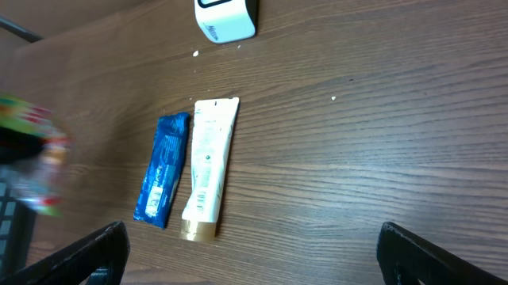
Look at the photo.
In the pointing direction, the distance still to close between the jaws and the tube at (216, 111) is 31.3 cm.
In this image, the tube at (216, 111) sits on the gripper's left.
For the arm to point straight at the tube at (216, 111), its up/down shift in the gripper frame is 5.3 cm down.
